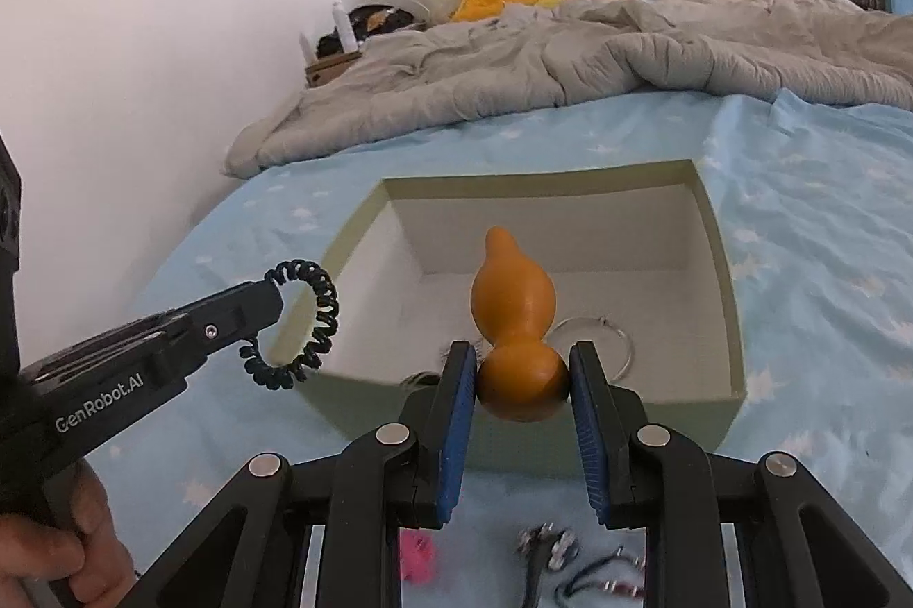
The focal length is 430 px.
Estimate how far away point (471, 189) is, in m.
0.308
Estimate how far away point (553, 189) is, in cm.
29.2
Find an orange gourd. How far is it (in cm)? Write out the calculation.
Position in the image: (514, 309)
Opposite edges: (476, 326), (554, 320)
Size in the image = √((554 − 476)² + (326 − 320)²) = 78 px
Actual size ≈ 2.5 cm
Depth = focal length × actual size / size in the image = 430 × 2.5 / 78 = 13.8 cm
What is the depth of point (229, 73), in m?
1.098
